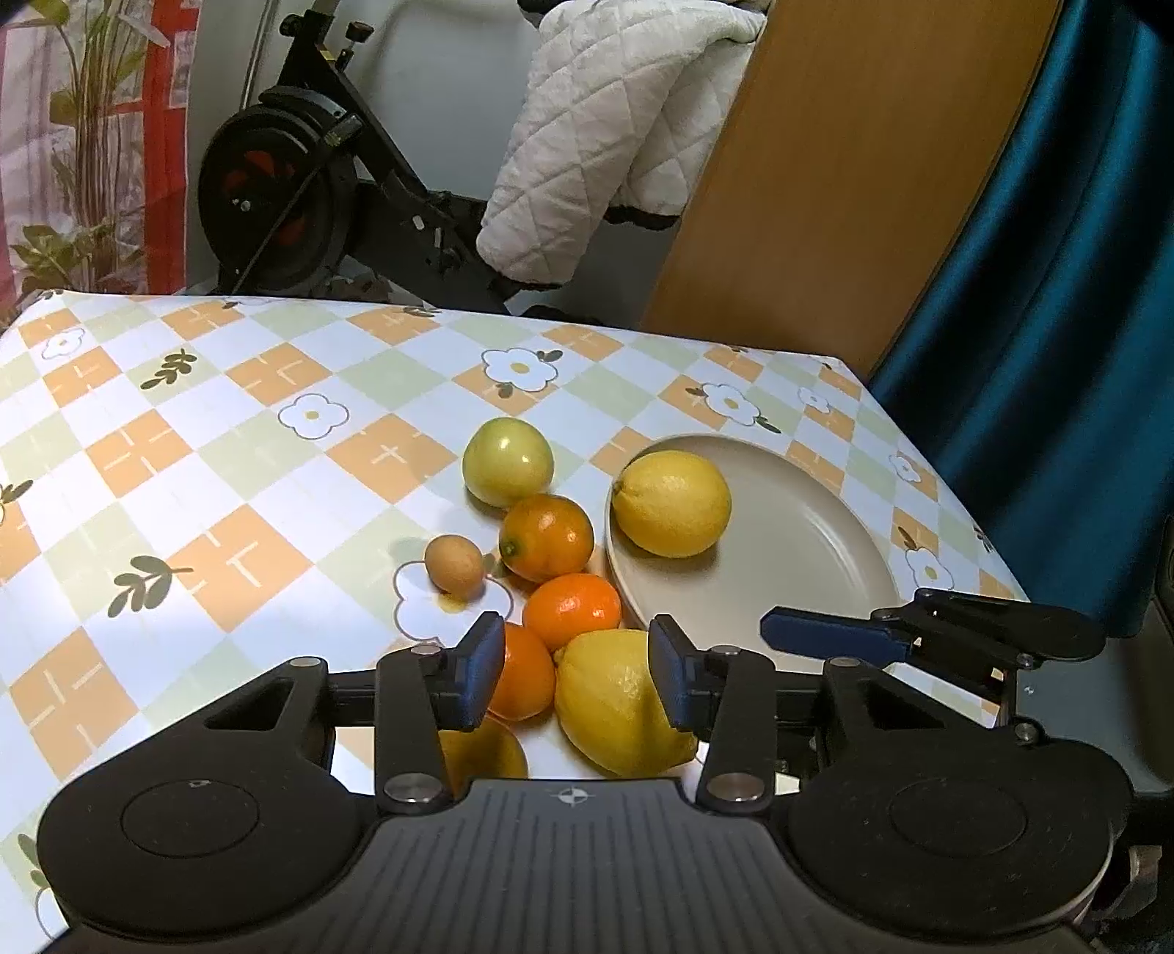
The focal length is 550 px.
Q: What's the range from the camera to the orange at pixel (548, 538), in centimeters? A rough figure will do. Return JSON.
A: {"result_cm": 24}
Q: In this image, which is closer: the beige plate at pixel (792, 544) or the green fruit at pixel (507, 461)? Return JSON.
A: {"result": "green fruit"}
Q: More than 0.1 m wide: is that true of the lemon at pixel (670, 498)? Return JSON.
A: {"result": false}
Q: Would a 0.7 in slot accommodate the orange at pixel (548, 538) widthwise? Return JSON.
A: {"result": false}
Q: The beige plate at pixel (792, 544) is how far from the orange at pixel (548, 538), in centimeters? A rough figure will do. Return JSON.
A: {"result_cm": 17}
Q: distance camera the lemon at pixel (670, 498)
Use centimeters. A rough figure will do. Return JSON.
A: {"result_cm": 26}
